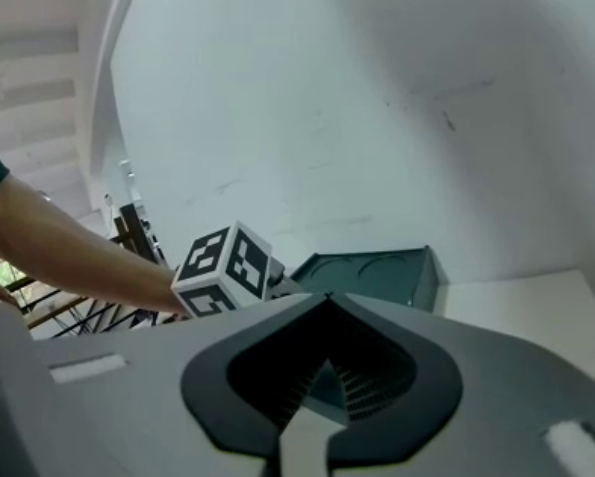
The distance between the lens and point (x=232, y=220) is 662 millimetres.
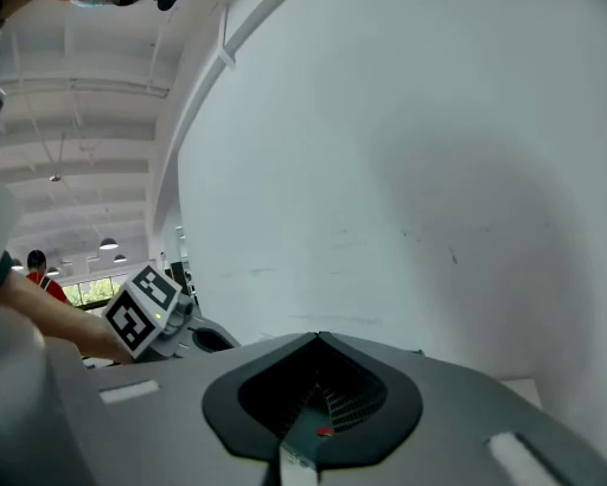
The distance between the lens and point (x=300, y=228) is 458 millimetres.
